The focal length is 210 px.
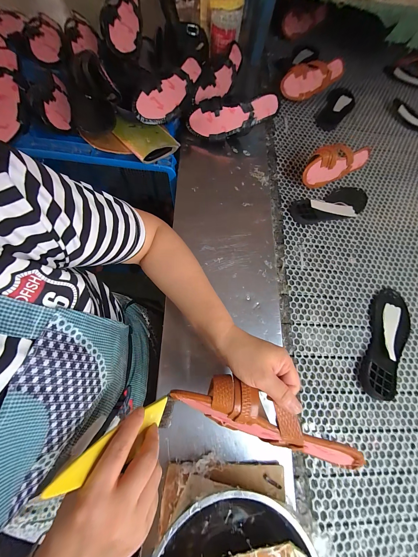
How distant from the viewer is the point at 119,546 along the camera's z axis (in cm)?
17.7

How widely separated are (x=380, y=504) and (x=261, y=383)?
393 millimetres

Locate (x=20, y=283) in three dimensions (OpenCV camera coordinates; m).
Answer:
(-0.147, 0.004, 0.164)

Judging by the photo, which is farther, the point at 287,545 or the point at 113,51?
the point at 113,51

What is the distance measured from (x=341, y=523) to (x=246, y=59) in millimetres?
1245

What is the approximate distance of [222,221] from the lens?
1.656 feet

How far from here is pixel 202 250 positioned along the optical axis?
0.48 m

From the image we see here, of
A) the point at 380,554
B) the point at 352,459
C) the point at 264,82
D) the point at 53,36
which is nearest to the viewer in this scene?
the point at 352,459

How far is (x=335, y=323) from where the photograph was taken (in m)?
0.47

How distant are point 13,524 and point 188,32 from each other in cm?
111.0

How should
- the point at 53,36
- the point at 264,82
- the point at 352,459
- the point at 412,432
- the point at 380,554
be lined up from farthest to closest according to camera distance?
the point at 264,82 > the point at 53,36 > the point at 412,432 > the point at 380,554 > the point at 352,459

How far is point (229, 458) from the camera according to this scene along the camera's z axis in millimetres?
351

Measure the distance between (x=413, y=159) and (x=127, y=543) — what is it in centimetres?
112.7

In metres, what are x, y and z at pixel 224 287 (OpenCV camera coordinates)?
(0.033, 0.019, 0.451)

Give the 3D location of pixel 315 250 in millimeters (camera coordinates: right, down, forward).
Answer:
(268, -70, 533)

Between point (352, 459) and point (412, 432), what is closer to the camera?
point (352, 459)

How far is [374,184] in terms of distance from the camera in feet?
2.16

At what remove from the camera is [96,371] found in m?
0.22

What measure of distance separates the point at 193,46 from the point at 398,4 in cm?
59.6

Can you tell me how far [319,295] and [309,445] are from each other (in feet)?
1.02

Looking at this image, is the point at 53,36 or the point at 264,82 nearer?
the point at 53,36

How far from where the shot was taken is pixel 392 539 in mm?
359

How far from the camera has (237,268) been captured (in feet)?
1.53
